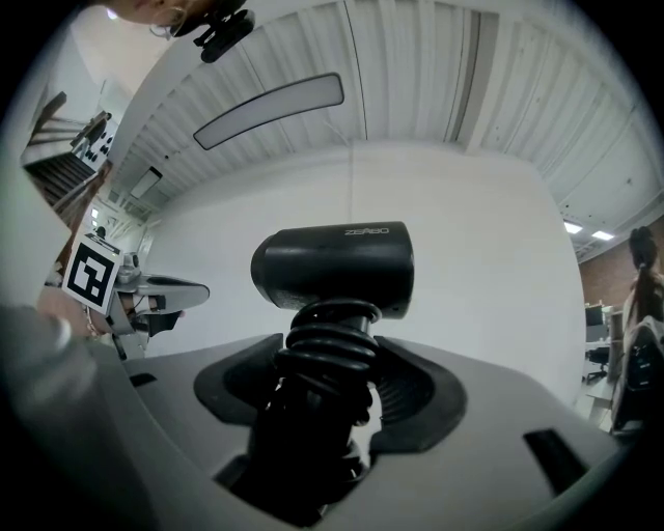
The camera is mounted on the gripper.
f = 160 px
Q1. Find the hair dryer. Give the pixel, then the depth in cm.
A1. (x=335, y=269), 10 centimeters

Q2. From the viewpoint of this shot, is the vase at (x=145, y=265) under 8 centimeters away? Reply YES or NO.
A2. no vase visible

